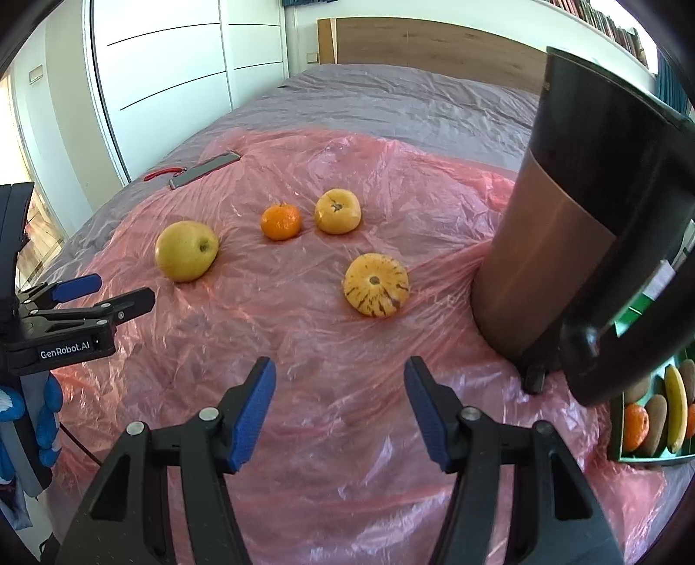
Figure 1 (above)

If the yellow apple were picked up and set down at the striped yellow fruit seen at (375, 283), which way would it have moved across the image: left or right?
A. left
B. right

B

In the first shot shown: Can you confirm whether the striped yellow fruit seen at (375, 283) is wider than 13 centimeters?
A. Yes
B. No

B

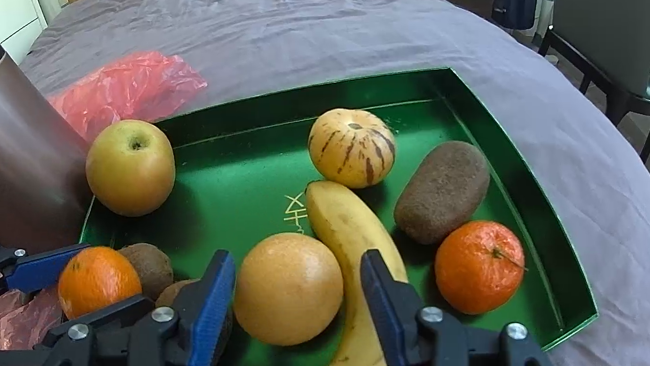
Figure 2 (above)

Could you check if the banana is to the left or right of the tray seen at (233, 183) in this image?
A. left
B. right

B

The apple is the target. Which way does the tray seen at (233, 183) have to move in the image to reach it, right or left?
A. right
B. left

B

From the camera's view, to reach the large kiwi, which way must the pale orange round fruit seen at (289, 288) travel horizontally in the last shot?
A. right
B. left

A

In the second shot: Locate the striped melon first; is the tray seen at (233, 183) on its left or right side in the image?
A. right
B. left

B

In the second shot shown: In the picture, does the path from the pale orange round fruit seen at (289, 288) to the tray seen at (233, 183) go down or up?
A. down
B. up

B

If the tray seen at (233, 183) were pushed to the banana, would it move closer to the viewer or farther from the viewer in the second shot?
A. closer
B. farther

A

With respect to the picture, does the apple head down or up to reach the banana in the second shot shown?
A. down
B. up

A

